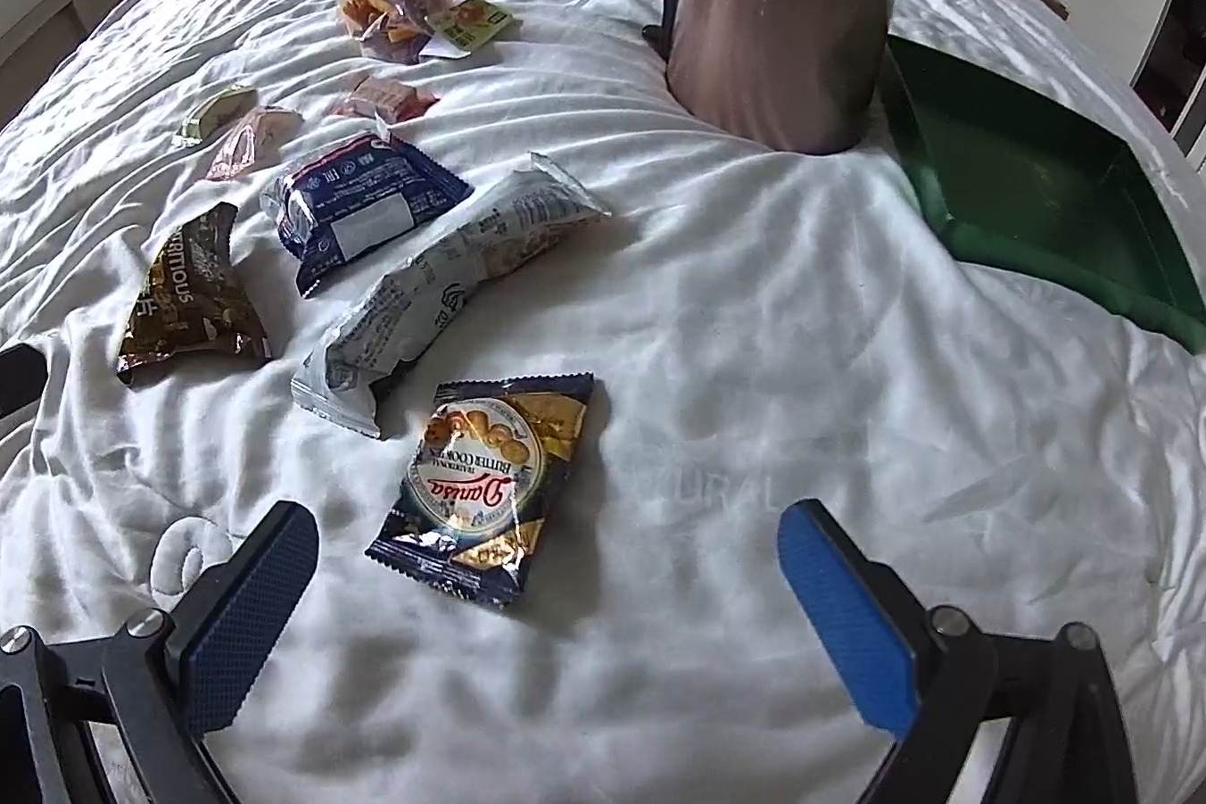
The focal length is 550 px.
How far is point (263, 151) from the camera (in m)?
0.296
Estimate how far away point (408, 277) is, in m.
0.205
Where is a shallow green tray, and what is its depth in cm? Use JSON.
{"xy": [988, 128], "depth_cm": 30.4}
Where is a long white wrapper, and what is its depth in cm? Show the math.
Pixel: (527, 212)
Edges: (320, 414), (569, 175)
Apparent size = √((569 - 320)² + (414 - 175)²) = 345 px
Physical size ≈ 14.6 cm
Distance = focal length × physical size / apparent size = 550 × 14.6 / 345 = 23.3 cm
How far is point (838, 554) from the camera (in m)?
0.083
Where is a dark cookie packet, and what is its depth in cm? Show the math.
Pixel: (483, 482)
Edges: (420, 445), (556, 497)
Apparent size = √((556 - 420)² + (497 - 445)²) = 146 px
Physical size ≈ 4.9 cm
Distance = focal length × physical size / apparent size = 550 × 4.9 / 146 = 18.5 cm
